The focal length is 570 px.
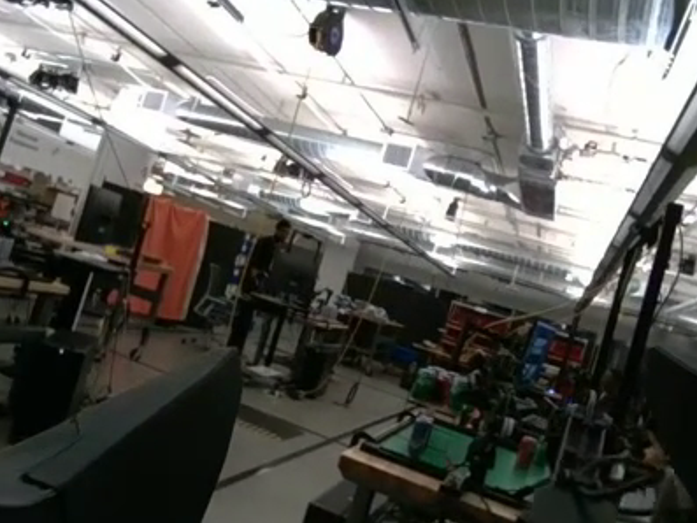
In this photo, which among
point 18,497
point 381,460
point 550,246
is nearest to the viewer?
point 18,497

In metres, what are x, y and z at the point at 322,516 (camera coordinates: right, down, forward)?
(-0.098, 0.975, 2.156)

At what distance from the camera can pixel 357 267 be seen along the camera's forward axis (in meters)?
6.072

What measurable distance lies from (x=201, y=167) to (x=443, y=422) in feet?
15.143

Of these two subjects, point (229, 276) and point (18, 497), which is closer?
point (18, 497)

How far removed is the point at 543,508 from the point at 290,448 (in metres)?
3.915

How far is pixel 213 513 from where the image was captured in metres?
2.928

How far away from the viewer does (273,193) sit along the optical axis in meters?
6.039

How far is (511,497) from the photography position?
5.398 ft

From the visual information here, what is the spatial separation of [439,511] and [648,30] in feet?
6.656

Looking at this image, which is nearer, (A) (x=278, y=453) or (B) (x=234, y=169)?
(A) (x=278, y=453)

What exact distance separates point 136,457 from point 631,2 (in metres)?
2.602

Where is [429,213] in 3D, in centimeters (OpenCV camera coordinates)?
(85.0, -50.1, 590.6)

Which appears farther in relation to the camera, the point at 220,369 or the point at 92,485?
the point at 220,369

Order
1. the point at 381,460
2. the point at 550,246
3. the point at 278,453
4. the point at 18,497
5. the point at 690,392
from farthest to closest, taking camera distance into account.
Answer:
the point at 550,246, the point at 278,453, the point at 381,460, the point at 690,392, the point at 18,497

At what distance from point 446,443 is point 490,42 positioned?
280.1 cm

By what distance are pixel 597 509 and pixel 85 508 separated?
0.420 metres

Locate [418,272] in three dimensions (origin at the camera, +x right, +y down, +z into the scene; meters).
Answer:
(0.752, 0.123, 5.996)

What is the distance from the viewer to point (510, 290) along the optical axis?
5775 millimetres

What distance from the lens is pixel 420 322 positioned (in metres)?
5.900

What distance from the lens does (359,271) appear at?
605.3 cm

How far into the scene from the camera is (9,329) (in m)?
3.314

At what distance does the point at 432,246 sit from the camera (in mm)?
5937
